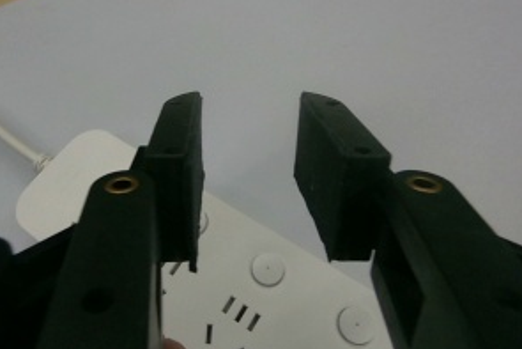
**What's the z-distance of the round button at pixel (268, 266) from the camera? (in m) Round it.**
0.17 m.

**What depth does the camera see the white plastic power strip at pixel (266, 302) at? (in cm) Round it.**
17 cm.

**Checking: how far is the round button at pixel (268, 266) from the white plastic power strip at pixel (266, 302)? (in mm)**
15 mm.

